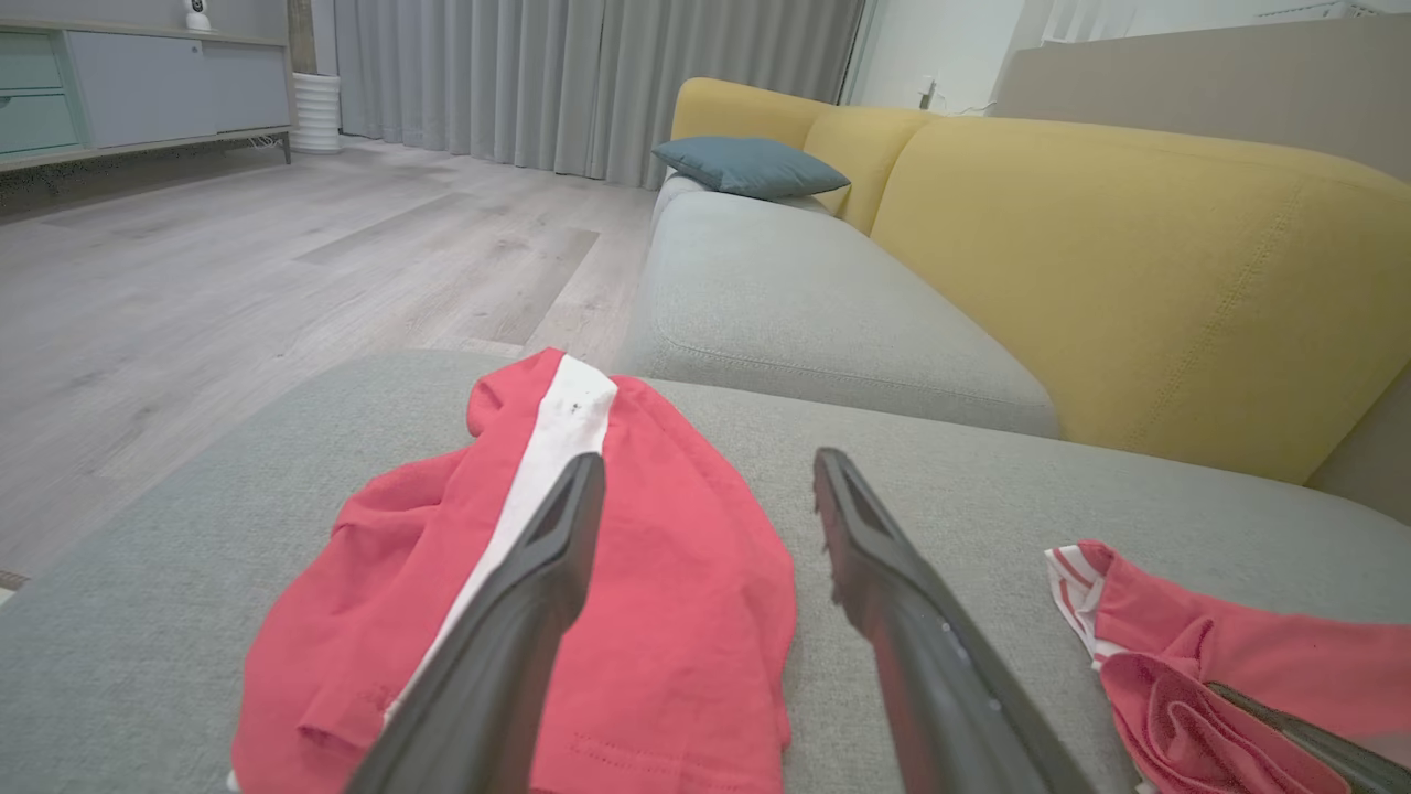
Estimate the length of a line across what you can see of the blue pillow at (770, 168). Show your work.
Physical span ≈ 53.2 cm
Edges: (671, 165), (837, 171)
Span in pixels = √((837 − 671)² + (171 − 165)²) = 166 px
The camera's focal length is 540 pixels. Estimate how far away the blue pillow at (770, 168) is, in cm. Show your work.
Depth = focal length × physical span / span in pixels = 540 × 53.2 / 166 = 173.1 cm
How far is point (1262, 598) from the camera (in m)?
0.317
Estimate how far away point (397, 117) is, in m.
3.298
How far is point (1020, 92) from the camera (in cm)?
147.9
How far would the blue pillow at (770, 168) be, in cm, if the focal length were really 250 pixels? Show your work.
Depth = focal length × physical span / span in pixels = 250 × 53.2 / 166 = 80.1 cm
